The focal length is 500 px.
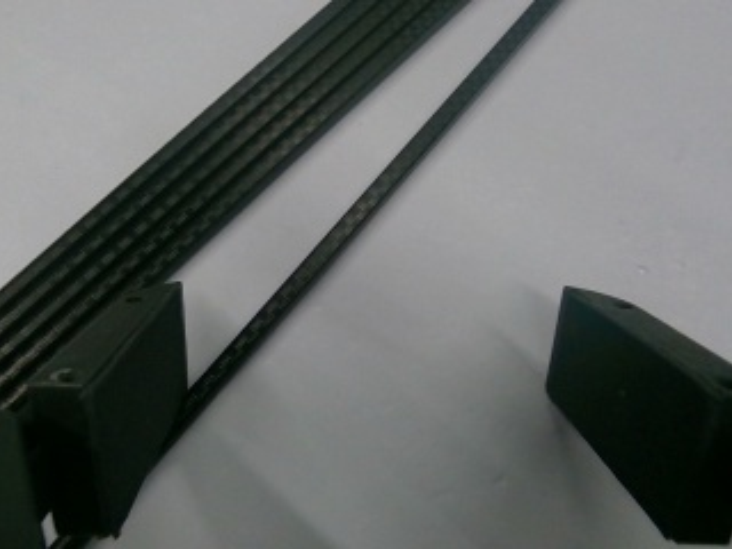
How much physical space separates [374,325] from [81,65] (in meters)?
0.113

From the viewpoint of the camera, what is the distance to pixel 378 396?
0.346 feet

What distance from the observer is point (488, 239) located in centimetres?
12.3

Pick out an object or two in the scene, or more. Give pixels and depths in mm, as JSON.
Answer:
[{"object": "thin strip", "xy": [374, 195], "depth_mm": 125}]

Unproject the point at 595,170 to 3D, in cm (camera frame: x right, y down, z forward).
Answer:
(5.9, -2.7, 13.5)

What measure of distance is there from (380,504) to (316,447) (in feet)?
0.054

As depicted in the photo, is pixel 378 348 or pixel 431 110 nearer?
pixel 378 348

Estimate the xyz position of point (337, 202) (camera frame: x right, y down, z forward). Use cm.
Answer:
(-0.7, -1.8, 12.4)

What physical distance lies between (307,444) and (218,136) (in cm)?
8.0

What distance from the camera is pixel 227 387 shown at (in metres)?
0.103

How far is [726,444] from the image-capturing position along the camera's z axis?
6.5cm

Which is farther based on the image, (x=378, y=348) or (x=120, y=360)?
(x=378, y=348)

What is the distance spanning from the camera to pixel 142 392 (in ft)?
0.228

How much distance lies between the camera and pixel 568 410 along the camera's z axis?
10.5 centimetres

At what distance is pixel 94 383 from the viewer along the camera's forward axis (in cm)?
5.7

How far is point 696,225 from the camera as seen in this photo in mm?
130

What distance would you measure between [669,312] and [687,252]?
1.8cm
